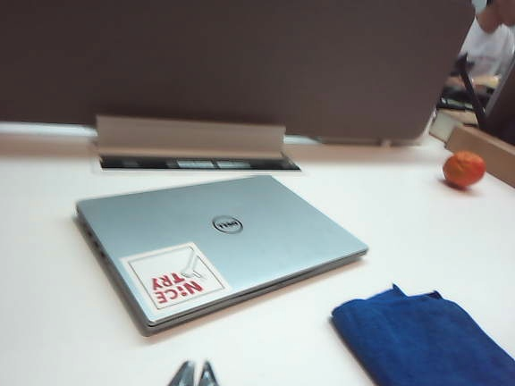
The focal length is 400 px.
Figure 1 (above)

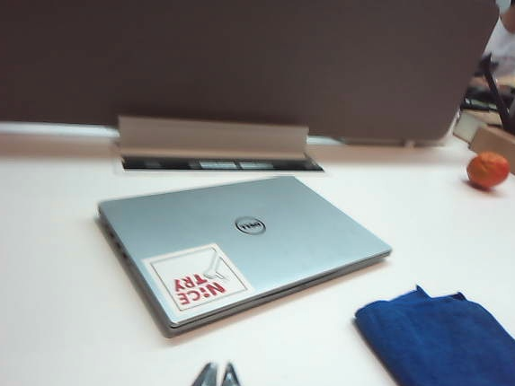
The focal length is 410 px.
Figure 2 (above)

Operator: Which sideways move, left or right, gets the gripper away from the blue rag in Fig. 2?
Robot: left
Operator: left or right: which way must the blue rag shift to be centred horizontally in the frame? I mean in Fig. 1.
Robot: left
